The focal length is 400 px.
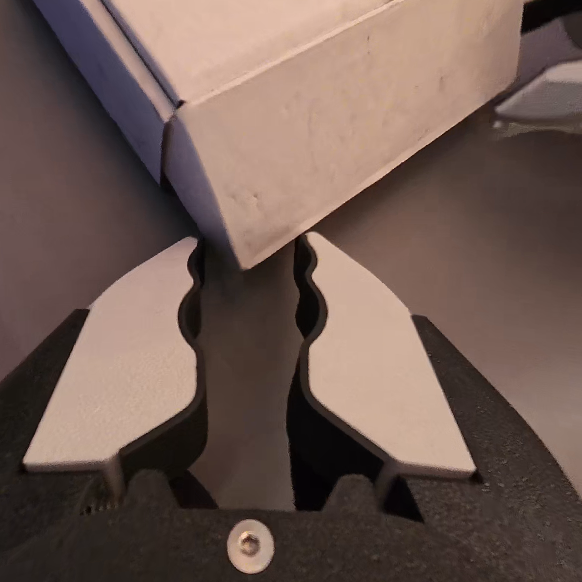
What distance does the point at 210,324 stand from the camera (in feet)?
0.487

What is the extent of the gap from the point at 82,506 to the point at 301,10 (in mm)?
124

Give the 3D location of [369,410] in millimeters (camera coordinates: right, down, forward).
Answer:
(13, 21, 74)

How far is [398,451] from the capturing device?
0.068 meters

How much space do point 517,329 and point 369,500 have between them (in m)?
0.161

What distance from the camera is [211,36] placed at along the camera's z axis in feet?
0.318

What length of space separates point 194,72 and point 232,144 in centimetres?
2.0

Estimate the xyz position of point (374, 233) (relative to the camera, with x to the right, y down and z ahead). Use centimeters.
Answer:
(3.5, -2.5, 17.4)

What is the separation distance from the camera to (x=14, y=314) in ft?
0.416

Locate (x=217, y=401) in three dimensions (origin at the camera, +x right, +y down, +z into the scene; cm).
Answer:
(-2.8, 4.0, 14.7)

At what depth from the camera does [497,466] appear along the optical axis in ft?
0.223

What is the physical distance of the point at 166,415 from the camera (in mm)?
69

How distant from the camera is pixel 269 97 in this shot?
105 millimetres

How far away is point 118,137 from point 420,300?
140 millimetres

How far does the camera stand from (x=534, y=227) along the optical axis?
203 mm

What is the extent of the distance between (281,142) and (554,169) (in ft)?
0.547

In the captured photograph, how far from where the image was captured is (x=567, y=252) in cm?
20.8

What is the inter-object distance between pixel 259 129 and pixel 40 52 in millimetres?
99
